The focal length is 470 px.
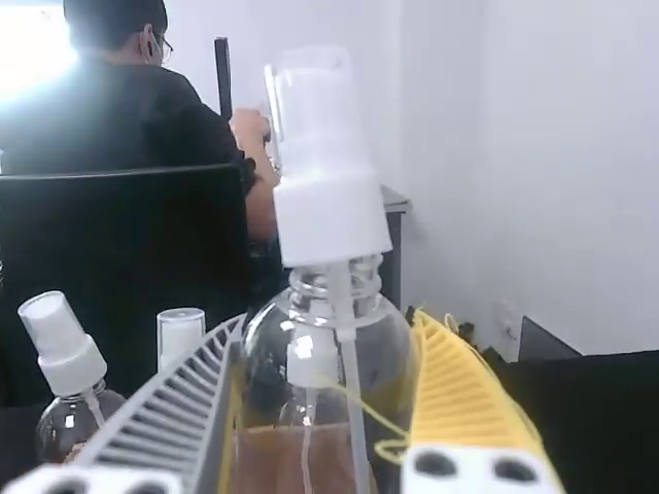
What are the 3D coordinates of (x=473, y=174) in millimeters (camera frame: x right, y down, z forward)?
(441, -185, 1328)

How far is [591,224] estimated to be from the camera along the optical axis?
3.176 ft

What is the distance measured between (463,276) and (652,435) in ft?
3.638

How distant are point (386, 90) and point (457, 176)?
16.59 inches

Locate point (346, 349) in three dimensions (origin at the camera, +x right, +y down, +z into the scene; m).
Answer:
(0.006, 0.024, 0.101)

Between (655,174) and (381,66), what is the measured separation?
96.6 cm

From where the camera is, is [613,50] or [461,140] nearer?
[613,50]

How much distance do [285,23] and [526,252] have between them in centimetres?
103.0

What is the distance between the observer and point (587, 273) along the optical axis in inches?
39.03

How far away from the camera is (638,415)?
1.242 feet

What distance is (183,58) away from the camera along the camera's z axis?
1523mm

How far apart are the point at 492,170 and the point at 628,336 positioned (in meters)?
0.522

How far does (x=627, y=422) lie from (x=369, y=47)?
144.7 cm

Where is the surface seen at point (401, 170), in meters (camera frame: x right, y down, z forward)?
(0.292, -0.243, 1.632)

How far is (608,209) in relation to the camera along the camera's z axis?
0.923 metres

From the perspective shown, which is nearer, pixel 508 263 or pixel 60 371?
pixel 60 371

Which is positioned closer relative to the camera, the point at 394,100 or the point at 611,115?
the point at 611,115

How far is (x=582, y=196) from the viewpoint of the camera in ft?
3.222

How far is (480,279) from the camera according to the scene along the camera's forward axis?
4.497 feet

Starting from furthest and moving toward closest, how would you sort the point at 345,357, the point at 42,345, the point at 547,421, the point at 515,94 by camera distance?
1. the point at 515,94
2. the point at 547,421
3. the point at 42,345
4. the point at 345,357

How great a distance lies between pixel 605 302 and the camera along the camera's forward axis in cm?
95.3

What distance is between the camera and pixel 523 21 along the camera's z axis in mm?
1085

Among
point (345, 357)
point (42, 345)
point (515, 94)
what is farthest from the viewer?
point (515, 94)
